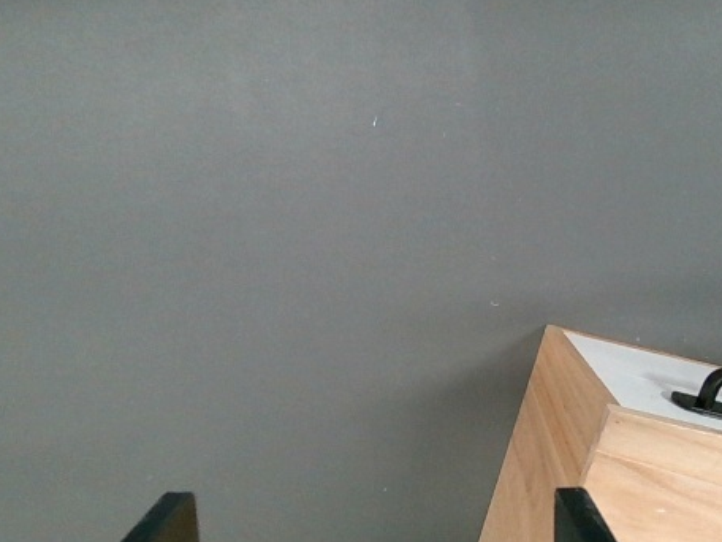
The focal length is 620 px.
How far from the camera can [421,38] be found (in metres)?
0.551

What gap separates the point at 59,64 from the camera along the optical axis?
23.13 inches

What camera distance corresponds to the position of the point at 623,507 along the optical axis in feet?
1.289

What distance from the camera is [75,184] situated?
1.992 feet

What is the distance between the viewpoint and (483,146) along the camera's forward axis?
1.848 feet

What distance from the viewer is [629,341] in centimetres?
58.3

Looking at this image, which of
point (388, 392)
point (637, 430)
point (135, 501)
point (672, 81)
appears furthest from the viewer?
point (135, 501)

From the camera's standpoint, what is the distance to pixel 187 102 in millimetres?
582

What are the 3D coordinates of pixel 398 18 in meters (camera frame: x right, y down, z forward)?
(0.034, -0.223, 0.550)

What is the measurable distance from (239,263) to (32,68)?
253 mm

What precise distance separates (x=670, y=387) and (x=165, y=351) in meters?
0.472

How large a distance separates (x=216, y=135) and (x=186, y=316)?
0.178m

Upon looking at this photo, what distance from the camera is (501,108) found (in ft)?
1.822

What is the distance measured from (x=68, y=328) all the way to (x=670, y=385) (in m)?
0.566

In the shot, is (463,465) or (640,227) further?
(463,465)

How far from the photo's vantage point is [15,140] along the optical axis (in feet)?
1.985

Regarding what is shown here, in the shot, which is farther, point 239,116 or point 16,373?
point 16,373

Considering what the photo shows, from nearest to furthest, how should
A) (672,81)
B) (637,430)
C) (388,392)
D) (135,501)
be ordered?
(637,430) → (672,81) → (388,392) → (135,501)

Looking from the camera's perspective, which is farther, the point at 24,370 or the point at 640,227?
the point at 24,370

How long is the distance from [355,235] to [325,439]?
21.5cm

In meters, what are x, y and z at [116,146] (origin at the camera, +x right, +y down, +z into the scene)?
(-0.226, -0.115, 0.597)

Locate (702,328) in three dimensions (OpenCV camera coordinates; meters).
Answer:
(0.337, 0.057, 0.574)

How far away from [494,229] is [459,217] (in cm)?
3.5
